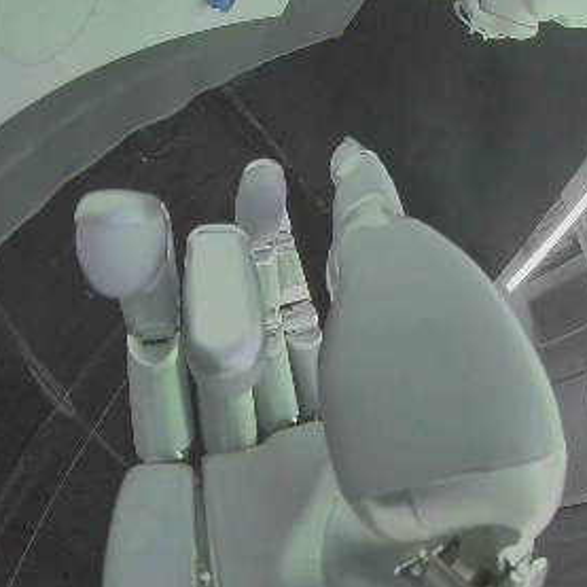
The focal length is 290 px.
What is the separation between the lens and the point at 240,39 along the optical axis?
0.989 ft

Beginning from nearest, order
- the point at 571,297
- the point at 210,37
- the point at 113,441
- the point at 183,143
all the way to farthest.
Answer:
the point at 210,37, the point at 113,441, the point at 183,143, the point at 571,297

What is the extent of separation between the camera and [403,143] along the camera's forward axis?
31.50 inches

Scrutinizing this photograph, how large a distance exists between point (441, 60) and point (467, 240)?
547 millimetres

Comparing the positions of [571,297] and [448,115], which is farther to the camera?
[571,297]

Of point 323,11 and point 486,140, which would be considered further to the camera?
point 486,140

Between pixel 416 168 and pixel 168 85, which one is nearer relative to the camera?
pixel 168 85

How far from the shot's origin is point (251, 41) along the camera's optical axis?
0.33 m

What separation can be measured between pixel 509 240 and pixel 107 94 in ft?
3.91

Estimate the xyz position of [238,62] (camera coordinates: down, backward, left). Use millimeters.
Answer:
(-251, -344, 87)

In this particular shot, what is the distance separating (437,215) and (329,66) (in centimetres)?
55.2

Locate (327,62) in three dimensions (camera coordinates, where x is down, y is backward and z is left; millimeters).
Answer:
(-543, -727, -82)

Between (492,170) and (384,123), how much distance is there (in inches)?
15.36

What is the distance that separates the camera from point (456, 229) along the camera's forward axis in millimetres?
917

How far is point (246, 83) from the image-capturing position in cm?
83.9

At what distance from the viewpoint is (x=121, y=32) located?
15.4 cm

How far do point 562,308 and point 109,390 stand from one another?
3144 mm

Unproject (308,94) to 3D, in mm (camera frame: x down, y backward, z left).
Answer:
(-492, -801, -31)

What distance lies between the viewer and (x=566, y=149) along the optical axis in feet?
1.96

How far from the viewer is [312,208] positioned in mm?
956

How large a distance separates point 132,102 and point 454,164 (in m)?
0.89

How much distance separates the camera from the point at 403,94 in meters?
0.71

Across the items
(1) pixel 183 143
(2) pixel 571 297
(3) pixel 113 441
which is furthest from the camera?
(2) pixel 571 297
